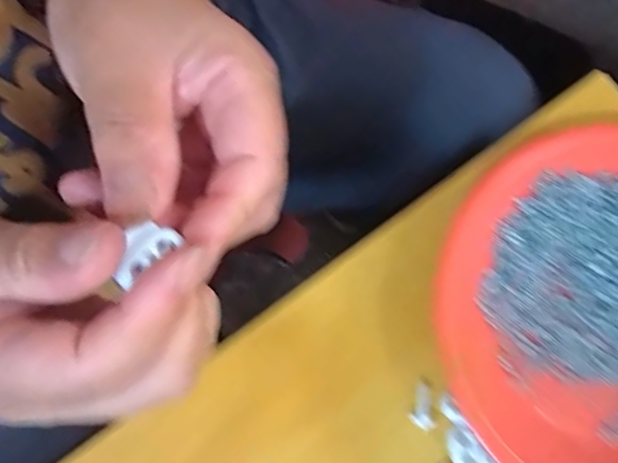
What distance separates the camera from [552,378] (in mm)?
258

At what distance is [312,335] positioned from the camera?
11.19 inches

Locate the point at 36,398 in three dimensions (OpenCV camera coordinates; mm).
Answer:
(-73, 46, 159)

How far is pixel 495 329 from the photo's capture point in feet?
0.871

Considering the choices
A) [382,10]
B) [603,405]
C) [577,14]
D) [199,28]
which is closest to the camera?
[199,28]

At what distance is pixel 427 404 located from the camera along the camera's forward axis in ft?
0.855

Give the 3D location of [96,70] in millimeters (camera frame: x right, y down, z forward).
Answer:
(-61, -47, 180)

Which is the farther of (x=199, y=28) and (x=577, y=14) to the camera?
(x=577, y=14)

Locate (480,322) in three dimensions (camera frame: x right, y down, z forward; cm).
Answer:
(8.8, 4.7, 26.5)

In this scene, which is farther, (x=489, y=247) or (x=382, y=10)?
(x=382, y=10)

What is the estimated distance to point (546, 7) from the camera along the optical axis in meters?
0.928

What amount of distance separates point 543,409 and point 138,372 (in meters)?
0.197

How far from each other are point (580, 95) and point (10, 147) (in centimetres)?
28.7

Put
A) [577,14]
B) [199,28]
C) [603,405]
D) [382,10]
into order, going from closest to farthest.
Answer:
[199,28]
[603,405]
[382,10]
[577,14]

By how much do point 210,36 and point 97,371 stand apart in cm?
10.9

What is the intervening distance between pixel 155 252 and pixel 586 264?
21.3 cm

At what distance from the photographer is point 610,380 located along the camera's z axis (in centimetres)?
25.5

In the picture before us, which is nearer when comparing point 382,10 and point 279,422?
point 279,422

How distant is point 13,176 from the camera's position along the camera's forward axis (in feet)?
0.786

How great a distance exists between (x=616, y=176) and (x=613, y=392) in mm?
113

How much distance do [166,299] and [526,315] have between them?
18.8cm

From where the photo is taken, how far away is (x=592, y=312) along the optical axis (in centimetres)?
26.2

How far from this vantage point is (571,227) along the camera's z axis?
27.0cm
